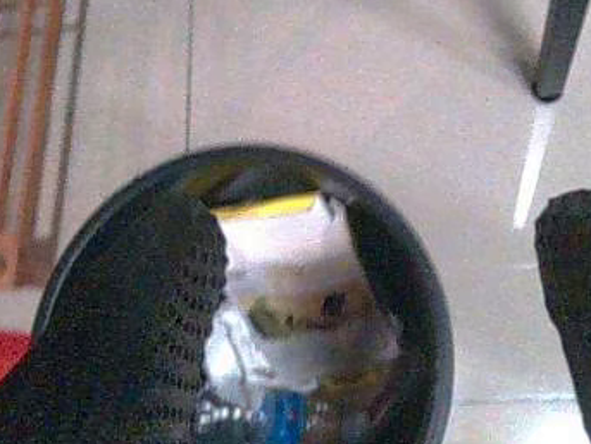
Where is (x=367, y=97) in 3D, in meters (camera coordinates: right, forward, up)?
(0.068, 0.652, 0.117)

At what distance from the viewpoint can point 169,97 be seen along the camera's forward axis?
27.78 inches

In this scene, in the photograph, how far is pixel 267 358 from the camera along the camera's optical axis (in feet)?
1.703

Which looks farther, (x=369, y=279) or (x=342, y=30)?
(x=342, y=30)

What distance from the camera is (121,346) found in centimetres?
7.0

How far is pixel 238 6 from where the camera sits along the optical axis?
70.8cm

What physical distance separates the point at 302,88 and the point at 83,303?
617 millimetres

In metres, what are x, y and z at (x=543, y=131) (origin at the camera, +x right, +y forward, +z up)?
(0.217, 0.602, 0.079)

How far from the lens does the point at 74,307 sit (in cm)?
7.1

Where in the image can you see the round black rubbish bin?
(417,334)

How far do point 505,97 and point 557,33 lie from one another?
0.313 ft

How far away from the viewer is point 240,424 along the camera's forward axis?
0.521 metres

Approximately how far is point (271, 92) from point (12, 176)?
0.861 ft

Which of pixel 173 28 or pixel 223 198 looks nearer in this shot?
pixel 223 198

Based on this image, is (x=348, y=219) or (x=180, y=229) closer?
(x=180, y=229)

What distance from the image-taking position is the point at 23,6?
2.377ft

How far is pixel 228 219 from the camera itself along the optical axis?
457mm
